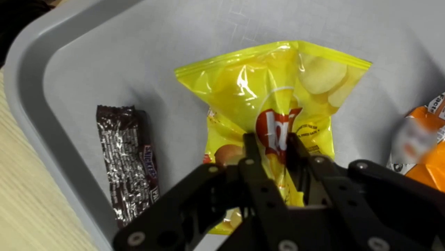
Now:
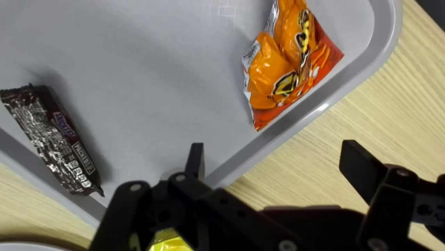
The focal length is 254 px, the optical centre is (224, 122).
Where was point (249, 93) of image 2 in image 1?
hidden
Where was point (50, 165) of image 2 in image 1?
[118, 210]
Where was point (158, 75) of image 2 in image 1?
hidden
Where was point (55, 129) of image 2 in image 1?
[140, 166]
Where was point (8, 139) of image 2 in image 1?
[77, 162]
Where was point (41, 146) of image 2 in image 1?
[116, 182]
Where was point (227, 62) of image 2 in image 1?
[363, 134]
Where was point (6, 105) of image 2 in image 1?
[99, 125]
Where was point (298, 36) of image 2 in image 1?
out of view
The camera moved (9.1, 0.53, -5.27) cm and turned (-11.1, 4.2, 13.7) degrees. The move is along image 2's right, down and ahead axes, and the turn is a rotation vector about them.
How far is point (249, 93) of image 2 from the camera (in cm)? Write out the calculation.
Match in image 1: hidden, so can't triangulate
Estimated depth: about 24.9 cm
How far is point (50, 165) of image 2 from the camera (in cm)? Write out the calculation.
Match in image 1: (118, 210)
Lens distortion: small
Without the rotation = (118, 210) rotated by (11.1, -4.2, -13.7) degrees = (120, 184)
Parallax in x = 120 - 50 = 70 px
Pixels from centre = 120 - 224 = -104 px
Depth = (focal length * move right - pixels from centre * move ahead) / parallax = (254 * 9.1 - (-104) * (-5.27)) / 70 = (2311.4 - 548.08) / 70 = 1763.32 / 70 = 25.2 cm
